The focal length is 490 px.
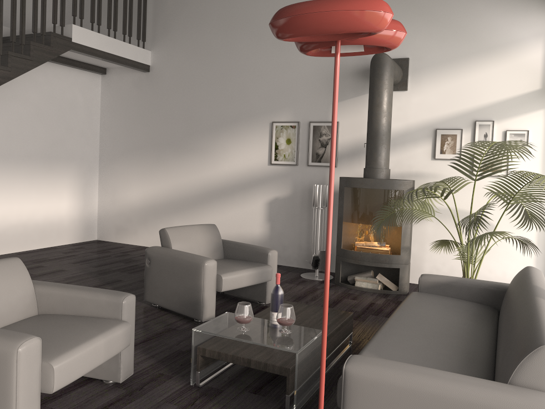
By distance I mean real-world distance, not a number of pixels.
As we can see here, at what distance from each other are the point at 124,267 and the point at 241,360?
145 inches

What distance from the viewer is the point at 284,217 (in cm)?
660

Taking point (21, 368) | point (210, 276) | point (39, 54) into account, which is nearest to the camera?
point (21, 368)

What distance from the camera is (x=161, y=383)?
3.00 meters

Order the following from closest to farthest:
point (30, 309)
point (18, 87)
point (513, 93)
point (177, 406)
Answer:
point (177, 406)
point (30, 309)
point (513, 93)
point (18, 87)

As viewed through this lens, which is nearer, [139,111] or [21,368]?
[21,368]

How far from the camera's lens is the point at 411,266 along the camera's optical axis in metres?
5.91

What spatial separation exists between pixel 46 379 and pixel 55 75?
593 cm

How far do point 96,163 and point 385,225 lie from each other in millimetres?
5096

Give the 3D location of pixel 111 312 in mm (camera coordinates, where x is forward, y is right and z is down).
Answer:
(2884, -939, 629)

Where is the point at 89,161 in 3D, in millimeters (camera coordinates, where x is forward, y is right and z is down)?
(7805, -2915, -682)

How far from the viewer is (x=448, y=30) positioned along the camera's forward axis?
18.3 feet

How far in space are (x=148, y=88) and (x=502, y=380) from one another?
6.62 m

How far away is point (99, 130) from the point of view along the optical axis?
7.94 meters

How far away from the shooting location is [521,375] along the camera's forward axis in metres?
1.91

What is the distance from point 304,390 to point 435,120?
3938 mm

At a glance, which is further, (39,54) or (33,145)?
(33,145)

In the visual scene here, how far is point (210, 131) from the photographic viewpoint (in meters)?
7.03

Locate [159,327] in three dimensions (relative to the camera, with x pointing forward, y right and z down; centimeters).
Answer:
(398, -91, 99)

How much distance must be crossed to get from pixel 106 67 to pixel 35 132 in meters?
1.62

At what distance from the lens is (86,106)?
766 cm

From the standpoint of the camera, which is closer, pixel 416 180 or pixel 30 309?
pixel 30 309

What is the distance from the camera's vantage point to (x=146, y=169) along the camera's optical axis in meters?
7.56
